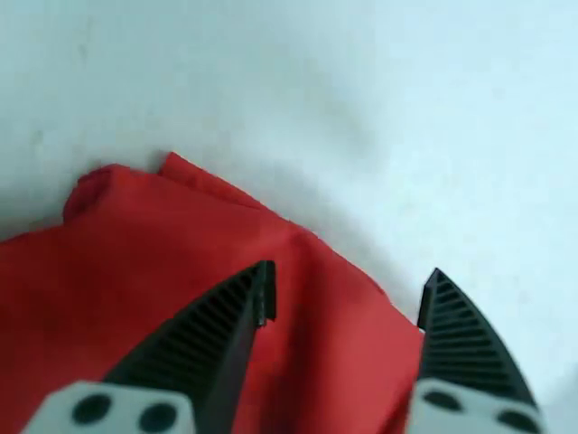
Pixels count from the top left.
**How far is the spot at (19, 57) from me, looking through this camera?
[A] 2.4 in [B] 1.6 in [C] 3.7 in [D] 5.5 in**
D

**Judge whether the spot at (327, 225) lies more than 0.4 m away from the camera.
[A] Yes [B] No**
B

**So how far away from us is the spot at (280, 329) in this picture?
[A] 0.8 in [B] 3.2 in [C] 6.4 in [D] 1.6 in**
C

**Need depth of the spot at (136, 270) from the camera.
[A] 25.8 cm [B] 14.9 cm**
B

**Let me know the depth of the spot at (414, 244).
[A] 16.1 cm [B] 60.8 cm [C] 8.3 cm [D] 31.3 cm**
A

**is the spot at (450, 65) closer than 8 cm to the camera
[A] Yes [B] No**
B

